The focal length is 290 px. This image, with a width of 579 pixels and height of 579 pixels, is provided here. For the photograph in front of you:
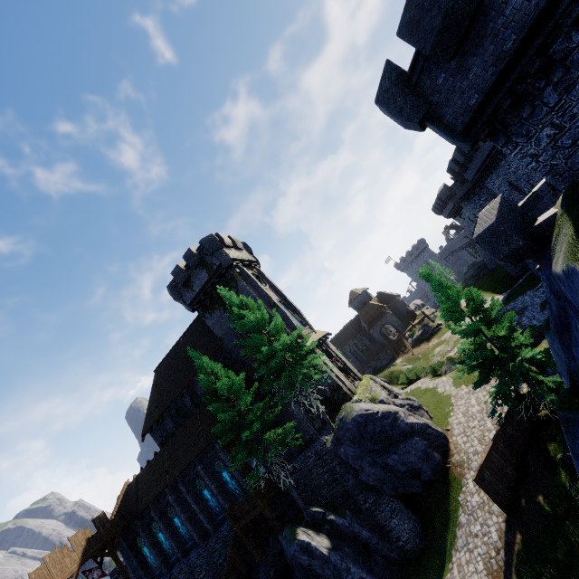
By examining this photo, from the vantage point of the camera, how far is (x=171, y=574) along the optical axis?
27.6 meters

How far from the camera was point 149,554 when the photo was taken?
29.1 m

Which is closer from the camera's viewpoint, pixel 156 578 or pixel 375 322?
pixel 156 578

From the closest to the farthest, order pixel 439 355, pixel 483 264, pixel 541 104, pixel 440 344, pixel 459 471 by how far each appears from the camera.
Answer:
pixel 541 104, pixel 459 471, pixel 439 355, pixel 440 344, pixel 483 264

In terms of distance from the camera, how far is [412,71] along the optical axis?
9.39 meters

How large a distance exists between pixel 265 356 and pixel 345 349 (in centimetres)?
4919

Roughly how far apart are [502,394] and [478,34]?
16407 mm

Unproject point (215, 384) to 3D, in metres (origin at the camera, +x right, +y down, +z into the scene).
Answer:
(-5.60, 7.18, 21.98)

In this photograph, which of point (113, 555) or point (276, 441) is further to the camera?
point (113, 555)

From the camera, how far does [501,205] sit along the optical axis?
10500mm

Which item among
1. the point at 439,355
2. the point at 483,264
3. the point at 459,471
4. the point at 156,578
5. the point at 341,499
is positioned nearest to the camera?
the point at 459,471

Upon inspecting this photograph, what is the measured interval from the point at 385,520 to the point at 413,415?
6732 mm

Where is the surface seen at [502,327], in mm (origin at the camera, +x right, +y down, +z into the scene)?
(11844, 2087, 16094)

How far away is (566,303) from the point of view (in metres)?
8.91

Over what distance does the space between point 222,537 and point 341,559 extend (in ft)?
43.5

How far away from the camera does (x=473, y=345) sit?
56.5 feet

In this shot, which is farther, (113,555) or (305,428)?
(113,555)

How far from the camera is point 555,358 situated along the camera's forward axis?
10797 mm

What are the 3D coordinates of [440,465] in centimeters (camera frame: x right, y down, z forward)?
(951, 1111, 1828)

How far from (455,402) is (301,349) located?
1329cm

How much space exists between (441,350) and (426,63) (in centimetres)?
4301

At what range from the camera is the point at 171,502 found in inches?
1069

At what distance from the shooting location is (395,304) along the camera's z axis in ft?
204
